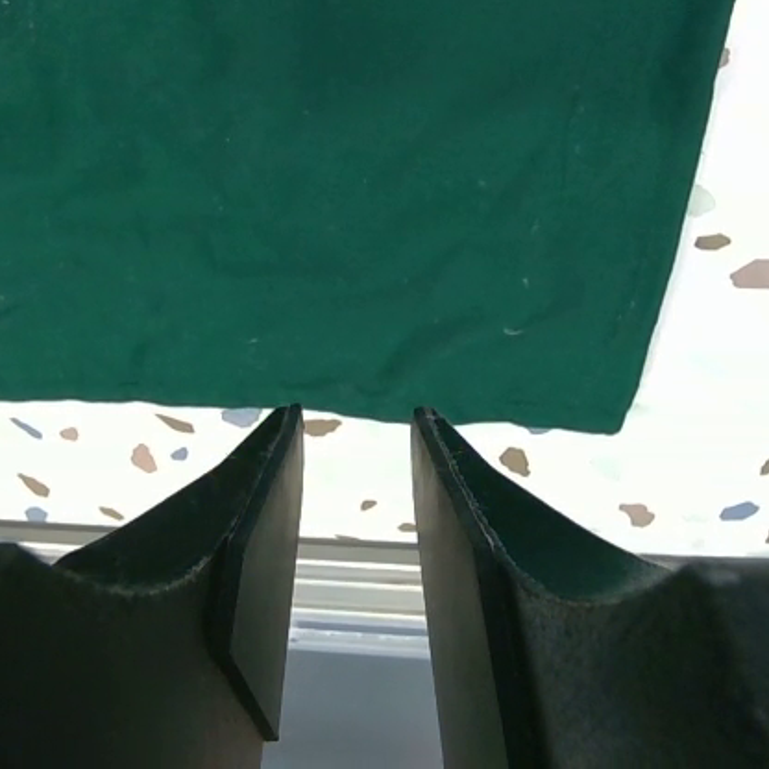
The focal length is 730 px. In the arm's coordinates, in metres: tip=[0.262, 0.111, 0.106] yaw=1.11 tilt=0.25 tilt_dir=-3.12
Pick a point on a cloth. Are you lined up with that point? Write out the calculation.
Cloth: at (344, 148)
Going straight down, the gripper lands at: (394, 208)
Offset right in the image ≈ -0.015 m
Offset up in the image ≈ 0.018 m
Image right, in the arm's axes = (cos(yaw), sin(yaw)) = (cos(1.11), sin(1.11)) = (0.445, 0.896)
Image up, in the arm's axes = (-sin(yaw), cos(yaw)) = (-0.896, 0.445)
Move = offset right × image right + offset up × image up = -0.015 × (0.445, 0.896) + 0.018 × (-0.896, 0.445) = (-0.023, -0.005) m
Goal = tip + move = (0.262, 0.111) + (-0.023, -0.005) = (0.239, 0.106) m
Distance to move = √((-0.023)² + (-0.005)²) = 0.024 m
Lined up (within 0.02 m)? 0.024 ≥ 0.02, so no
